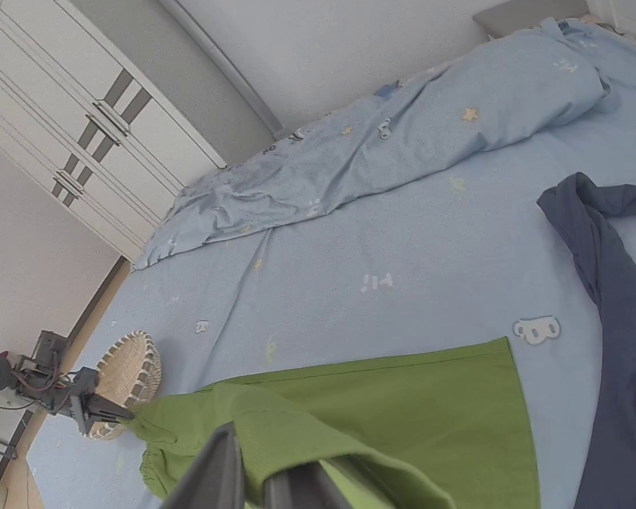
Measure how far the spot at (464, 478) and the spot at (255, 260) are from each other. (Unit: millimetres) 574
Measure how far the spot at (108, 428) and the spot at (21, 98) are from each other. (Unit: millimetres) 1940
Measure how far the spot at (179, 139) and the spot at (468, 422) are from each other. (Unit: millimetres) 1449
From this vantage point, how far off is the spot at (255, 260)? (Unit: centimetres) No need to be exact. 68
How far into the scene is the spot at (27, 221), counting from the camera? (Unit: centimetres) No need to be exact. 216
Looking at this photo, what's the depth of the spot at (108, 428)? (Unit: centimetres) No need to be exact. 41
